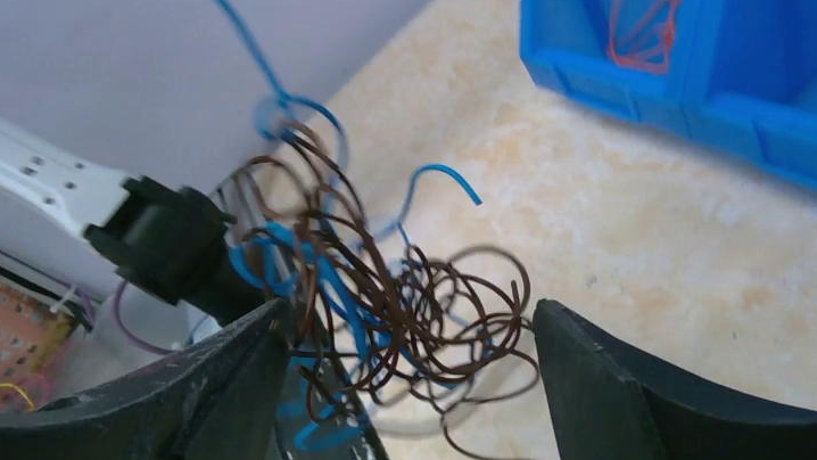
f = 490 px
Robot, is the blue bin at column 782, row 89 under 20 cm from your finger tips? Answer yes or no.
no
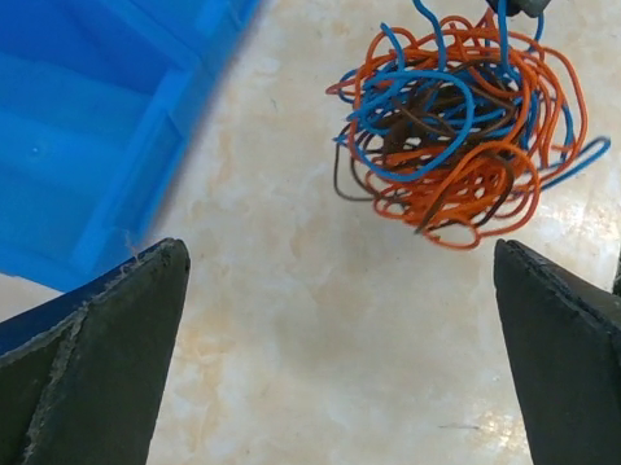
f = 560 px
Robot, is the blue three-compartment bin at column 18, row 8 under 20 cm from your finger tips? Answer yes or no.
no
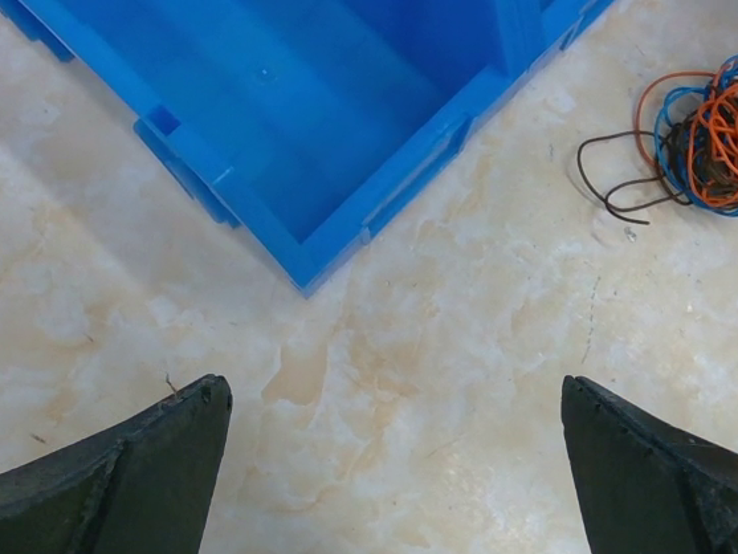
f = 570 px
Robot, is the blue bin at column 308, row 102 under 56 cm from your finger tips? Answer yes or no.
yes
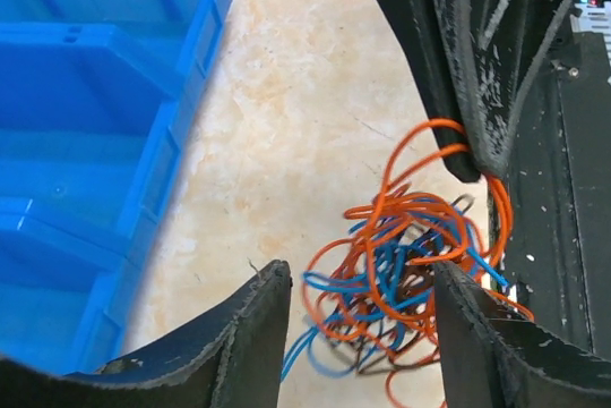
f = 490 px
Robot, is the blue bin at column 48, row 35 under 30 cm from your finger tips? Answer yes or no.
no
